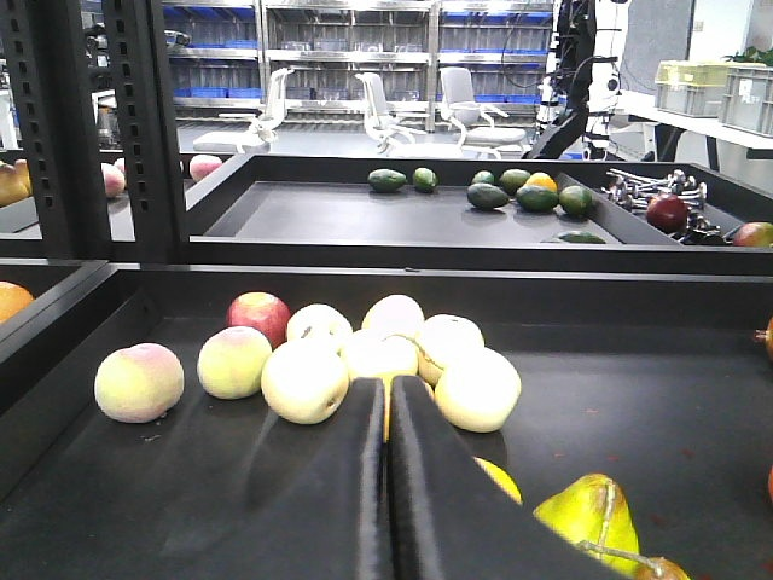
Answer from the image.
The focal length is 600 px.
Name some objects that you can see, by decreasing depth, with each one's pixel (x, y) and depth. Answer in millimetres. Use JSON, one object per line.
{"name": "green avocado", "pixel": [381, 180], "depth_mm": 1479}
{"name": "orange fruit", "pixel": [540, 178], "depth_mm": 1395}
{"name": "green avocado", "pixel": [530, 197], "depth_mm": 1352}
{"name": "green avocado", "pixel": [486, 196], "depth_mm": 1343}
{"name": "red apple", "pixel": [668, 213], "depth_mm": 1188}
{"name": "red apple", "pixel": [750, 233], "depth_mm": 1035}
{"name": "red apple", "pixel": [265, 312], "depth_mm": 709}
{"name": "pale yellow apple", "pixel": [397, 313], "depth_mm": 702}
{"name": "pale yellow apple", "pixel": [319, 320], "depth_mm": 676}
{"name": "pale yellow apple", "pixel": [441, 340], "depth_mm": 646}
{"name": "pale yellow apple", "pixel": [230, 365], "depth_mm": 621}
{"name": "pale yellow apple", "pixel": [139, 383], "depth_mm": 578}
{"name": "pale yellow apple", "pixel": [303, 381], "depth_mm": 573}
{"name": "pale yellow apple", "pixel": [478, 390], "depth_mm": 564}
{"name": "yellow green pear", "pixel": [593, 509], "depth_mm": 398}

